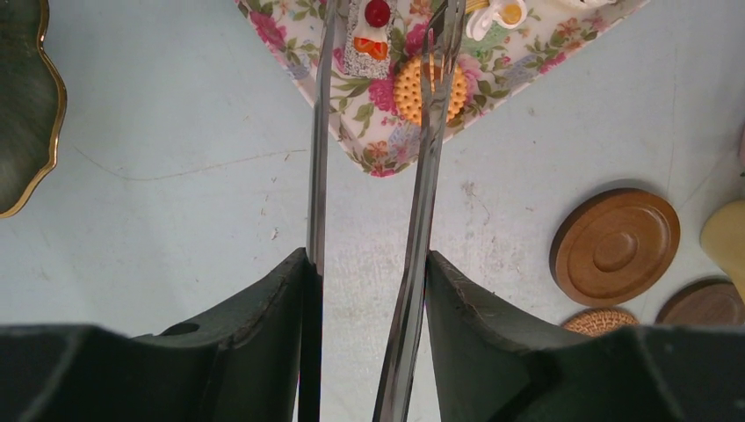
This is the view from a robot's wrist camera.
Prompt: Are the gripper and the round orange biscuit near (407, 91) aligned to within 40mm?
Response: Yes.

Prompt: Are the gripper and the small toy cake near (376, 57) aligned to within 40mm?
Response: Yes.

Prompt: Are the gripper and the flowered tray near (379, 138) aligned to within 29mm?
Response: No.

Prompt: Looking down the gripper's axis, how far ahead of the tips is the small toy cake near (376, 57)? Reply in plain English.
Response: 116mm more.

Prompt: What is the distance between the camera and the flowered tray near (379, 138)? Reply in plain English.
Response: Somewhere near 267mm.

Prompt: How far should I advance the hand so its fingertips are level with the round orange biscuit near (407, 91)? Reply in plain English.
Response: Approximately 136mm.

